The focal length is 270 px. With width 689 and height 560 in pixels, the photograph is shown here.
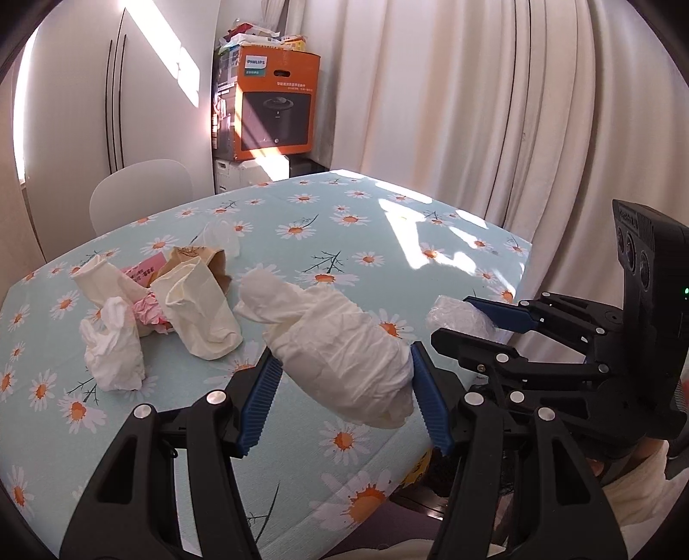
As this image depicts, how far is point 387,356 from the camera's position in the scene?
3.79 inches

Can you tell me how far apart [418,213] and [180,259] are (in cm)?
44.5

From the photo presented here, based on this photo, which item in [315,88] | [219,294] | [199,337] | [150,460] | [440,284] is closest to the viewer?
[150,460]

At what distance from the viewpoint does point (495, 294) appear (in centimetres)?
31.1

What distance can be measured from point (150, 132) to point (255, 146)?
1.687ft

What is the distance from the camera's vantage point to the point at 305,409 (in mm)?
174

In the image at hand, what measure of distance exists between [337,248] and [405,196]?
339 mm

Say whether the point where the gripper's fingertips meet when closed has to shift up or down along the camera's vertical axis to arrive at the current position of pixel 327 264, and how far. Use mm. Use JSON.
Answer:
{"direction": "up", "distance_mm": 54}

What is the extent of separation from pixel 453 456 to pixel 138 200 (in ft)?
3.20

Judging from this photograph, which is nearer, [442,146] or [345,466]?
[345,466]

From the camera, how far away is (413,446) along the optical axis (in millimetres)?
154

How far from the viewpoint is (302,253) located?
0.35 metres

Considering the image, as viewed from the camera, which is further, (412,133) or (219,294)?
(412,133)

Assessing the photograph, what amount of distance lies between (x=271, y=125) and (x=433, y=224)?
924mm

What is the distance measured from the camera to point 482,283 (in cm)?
33.0

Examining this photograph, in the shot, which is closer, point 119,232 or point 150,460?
point 150,460

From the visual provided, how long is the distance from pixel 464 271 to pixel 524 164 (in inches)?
24.29

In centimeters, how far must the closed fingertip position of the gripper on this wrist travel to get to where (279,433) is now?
8.6

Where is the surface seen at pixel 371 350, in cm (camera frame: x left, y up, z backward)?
(-1.0, -2.6, -9.6)

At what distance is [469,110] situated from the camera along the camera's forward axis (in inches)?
27.94

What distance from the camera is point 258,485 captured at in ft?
0.40

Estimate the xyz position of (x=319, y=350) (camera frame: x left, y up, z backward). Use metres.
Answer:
(0.009, -0.025, -0.092)

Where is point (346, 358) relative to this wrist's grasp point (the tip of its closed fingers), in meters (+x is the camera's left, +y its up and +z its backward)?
(-0.001, 0.007, 0.038)

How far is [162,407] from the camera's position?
0.15 metres

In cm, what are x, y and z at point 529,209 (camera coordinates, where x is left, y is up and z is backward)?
(-59.0, 22.6, -67.1)

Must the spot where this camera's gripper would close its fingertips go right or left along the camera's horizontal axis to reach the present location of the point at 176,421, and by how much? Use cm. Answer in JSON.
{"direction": "left", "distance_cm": 5.4}

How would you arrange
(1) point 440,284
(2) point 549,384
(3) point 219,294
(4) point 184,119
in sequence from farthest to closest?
(4) point 184,119, (1) point 440,284, (3) point 219,294, (2) point 549,384
